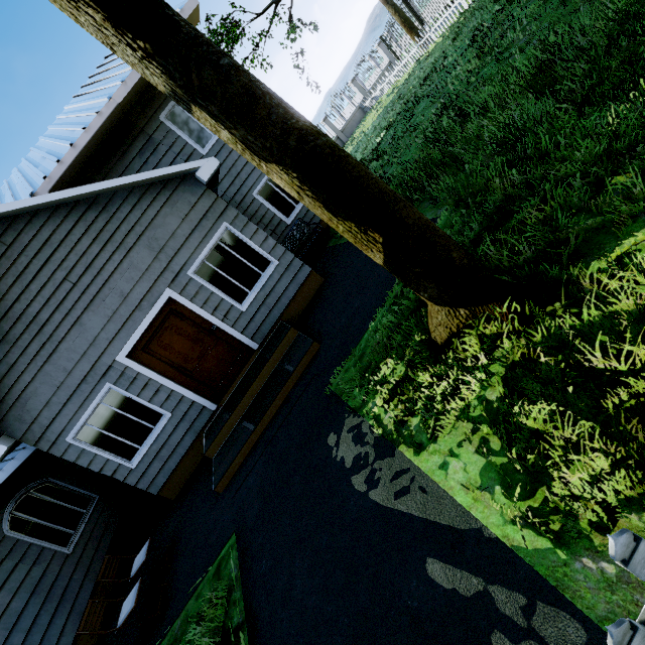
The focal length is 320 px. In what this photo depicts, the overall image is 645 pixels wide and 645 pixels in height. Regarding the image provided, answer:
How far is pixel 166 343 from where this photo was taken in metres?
6.75

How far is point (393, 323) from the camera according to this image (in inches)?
166

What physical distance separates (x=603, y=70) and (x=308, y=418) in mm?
5308

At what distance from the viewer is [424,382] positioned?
3.17 meters

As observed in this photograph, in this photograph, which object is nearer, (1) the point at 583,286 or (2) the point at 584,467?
(2) the point at 584,467

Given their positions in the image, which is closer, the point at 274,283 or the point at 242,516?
the point at 242,516

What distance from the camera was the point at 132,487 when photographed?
9.62 m

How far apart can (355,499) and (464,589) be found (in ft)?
3.88

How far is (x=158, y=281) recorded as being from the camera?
21.3 ft

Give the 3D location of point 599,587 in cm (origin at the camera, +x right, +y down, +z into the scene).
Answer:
(134, 128, 156)

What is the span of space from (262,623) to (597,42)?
23.9 ft

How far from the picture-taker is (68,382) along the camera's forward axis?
6.20 metres

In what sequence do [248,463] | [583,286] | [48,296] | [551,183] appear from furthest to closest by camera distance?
[48,296], [248,463], [551,183], [583,286]

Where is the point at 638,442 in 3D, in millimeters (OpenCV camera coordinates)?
(1704, 650, 1739)

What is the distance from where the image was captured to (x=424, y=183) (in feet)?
18.1

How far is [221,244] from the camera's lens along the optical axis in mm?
6812

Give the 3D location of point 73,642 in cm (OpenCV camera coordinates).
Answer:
(-444, 570, 574)

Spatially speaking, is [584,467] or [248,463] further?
[248,463]

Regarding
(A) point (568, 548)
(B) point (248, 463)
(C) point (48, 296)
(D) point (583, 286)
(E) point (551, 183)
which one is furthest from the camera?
(C) point (48, 296)

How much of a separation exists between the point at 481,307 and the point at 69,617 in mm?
8921

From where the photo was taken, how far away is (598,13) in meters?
4.43

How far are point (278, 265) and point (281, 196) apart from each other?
3873 mm

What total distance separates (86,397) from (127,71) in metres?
8.09
